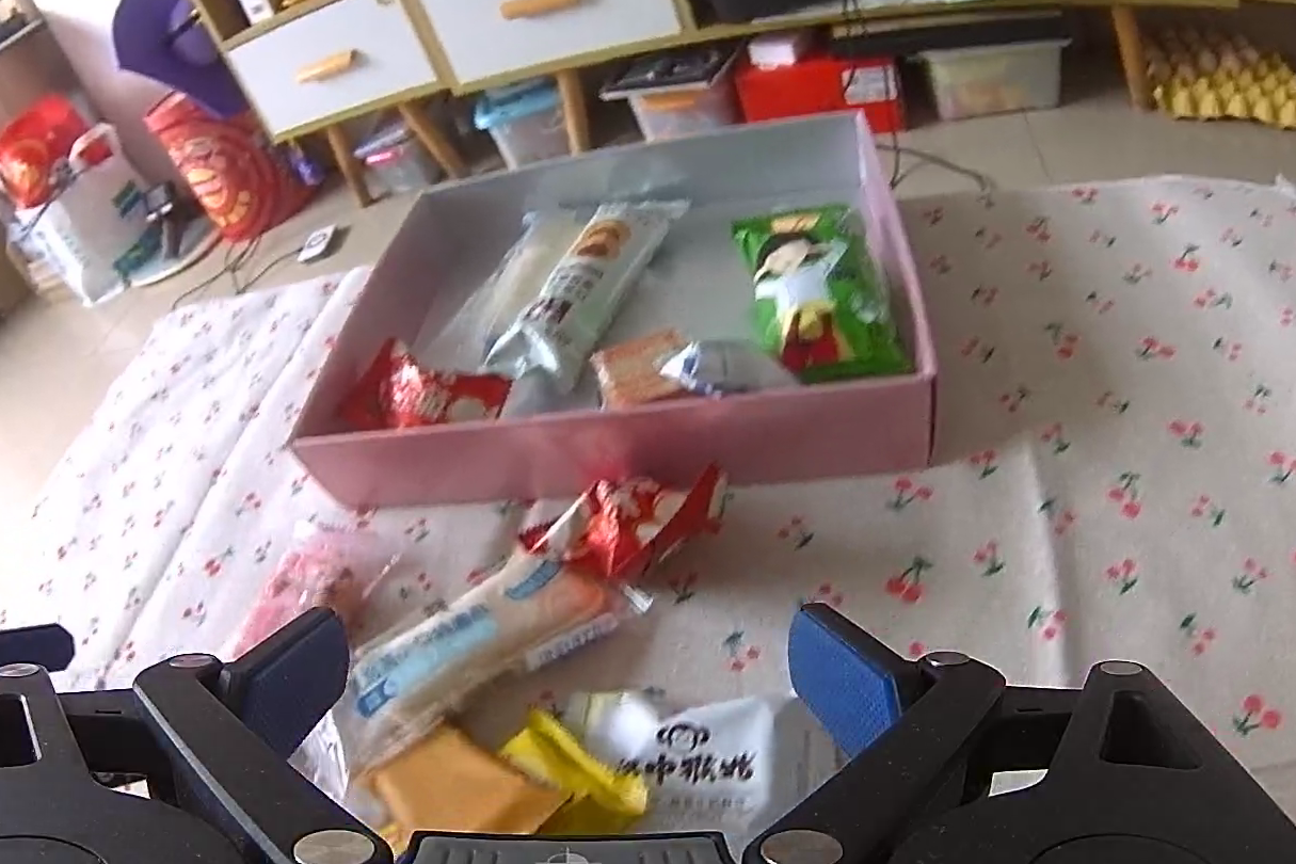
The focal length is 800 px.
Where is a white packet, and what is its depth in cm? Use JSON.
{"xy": [588, 288], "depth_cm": 35.0}
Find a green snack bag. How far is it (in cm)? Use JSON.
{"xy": [825, 318], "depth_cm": 26.8}
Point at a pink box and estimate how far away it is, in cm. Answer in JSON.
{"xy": [458, 230], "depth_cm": 44.7}
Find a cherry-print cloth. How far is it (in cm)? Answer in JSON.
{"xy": [1174, 477], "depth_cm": 21.8}
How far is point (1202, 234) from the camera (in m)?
0.28
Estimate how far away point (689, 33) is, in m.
0.99
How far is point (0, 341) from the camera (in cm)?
193.2
